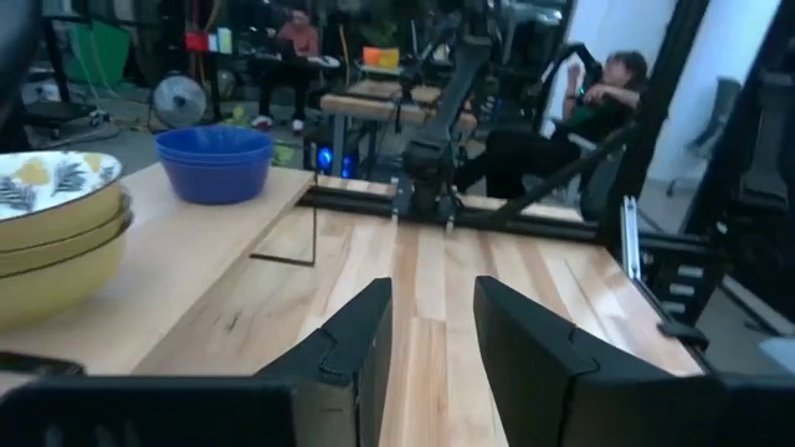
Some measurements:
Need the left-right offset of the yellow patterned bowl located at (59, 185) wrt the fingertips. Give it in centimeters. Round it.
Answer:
Left 24 cm.
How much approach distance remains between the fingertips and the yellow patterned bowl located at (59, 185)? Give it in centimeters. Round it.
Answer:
16 cm.
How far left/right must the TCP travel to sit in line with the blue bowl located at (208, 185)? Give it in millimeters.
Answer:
Left 205 mm.
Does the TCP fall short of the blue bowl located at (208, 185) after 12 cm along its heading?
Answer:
Yes.
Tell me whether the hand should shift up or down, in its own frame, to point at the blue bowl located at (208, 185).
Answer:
Down.
